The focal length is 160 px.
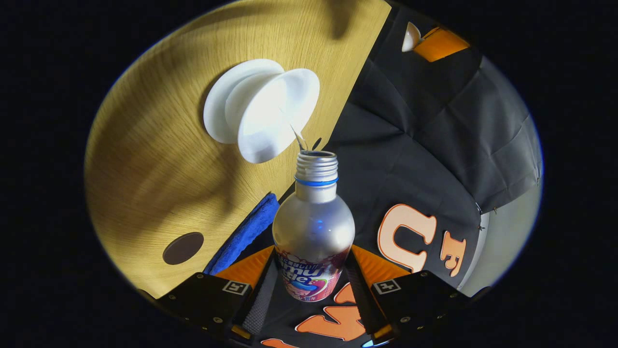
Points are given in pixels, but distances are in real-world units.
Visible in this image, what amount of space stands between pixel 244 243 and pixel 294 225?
0.322 meters

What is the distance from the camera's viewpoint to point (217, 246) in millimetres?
256

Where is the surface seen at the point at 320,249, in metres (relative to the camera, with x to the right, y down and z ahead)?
(0.006, 0.046, 0.080)

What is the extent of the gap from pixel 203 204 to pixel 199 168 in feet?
0.206

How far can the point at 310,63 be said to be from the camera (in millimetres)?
149

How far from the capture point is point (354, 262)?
0.094 metres

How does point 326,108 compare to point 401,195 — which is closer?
point 326,108

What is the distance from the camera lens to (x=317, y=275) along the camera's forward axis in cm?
8.9

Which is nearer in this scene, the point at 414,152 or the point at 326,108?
the point at 326,108

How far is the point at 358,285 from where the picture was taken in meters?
0.069

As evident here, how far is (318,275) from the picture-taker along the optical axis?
8.9cm

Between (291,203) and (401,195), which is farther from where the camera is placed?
(401,195)

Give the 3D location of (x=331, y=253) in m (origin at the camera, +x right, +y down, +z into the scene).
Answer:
(0.012, 0.052, 0.083)

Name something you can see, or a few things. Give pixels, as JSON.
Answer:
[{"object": "teacup", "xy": [270, 113]}, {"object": "water bottle", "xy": [313, 232]}, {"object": "wooden table", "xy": [145, 169]}]

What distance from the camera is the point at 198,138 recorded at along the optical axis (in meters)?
0.095

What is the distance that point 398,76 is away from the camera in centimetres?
51.3

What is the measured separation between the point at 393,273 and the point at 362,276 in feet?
0.066

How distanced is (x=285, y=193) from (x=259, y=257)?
1.486ft
